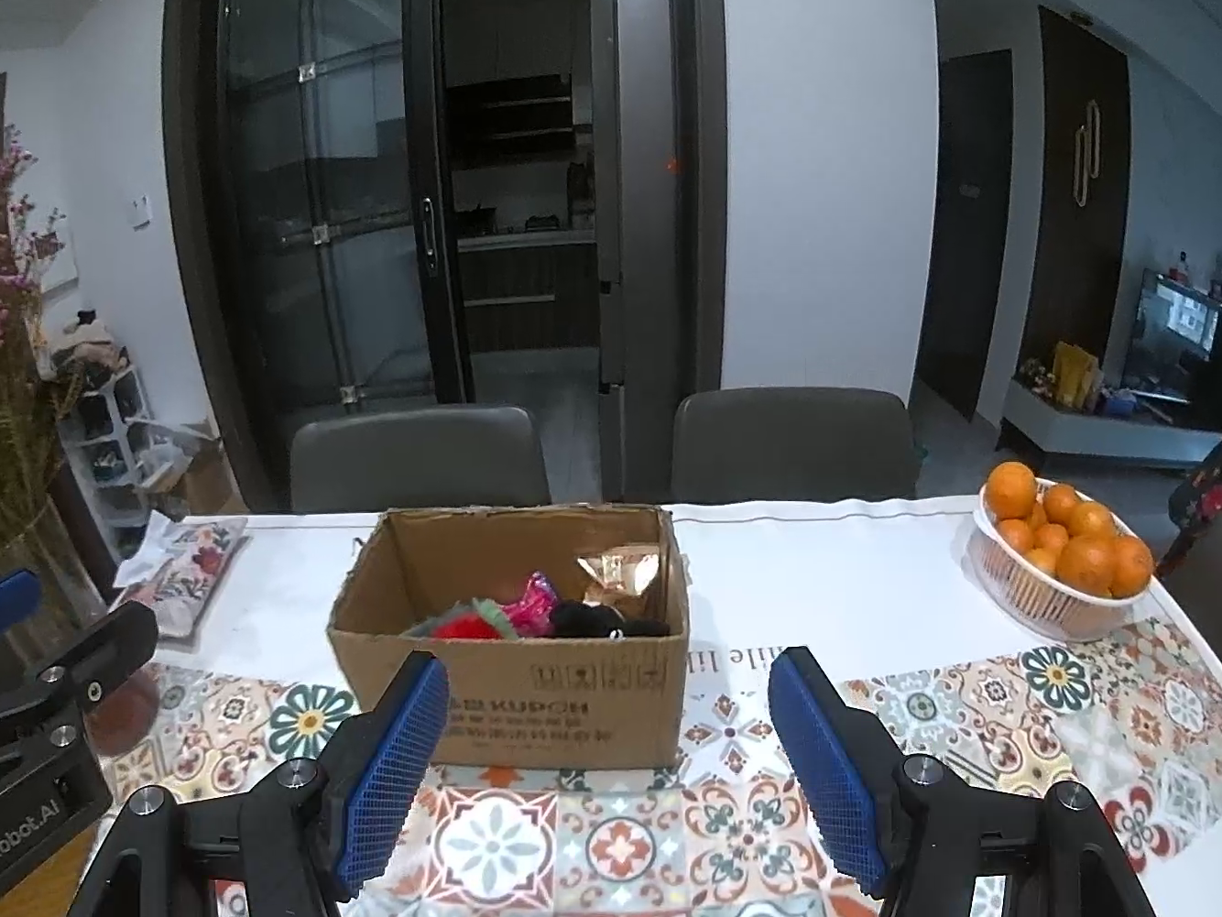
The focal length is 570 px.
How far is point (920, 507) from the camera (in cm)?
69.2
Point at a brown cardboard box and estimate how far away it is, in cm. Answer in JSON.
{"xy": [529, 703], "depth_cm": 35.0}
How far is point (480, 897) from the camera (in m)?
0.315
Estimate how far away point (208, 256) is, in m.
1.272
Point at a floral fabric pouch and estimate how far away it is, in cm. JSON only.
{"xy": [182, 587], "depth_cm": 51.9}
